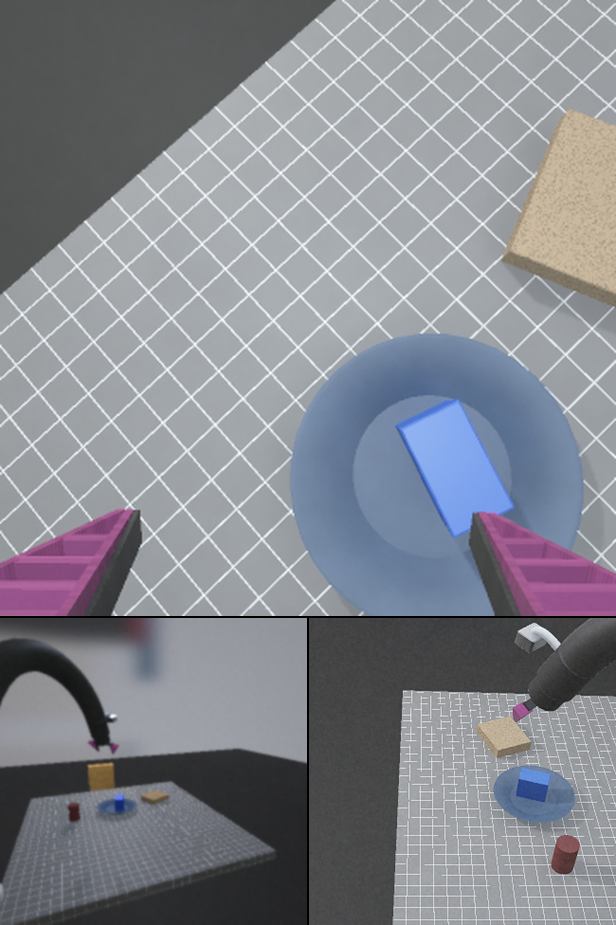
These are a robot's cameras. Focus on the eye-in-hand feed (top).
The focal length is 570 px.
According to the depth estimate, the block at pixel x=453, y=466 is 0.29 m from the camera.
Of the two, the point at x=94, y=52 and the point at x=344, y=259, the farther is the point at x=94, y=52.
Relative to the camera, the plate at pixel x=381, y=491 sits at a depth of 0.33 m.
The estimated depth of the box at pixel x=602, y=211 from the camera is 0.33 m.
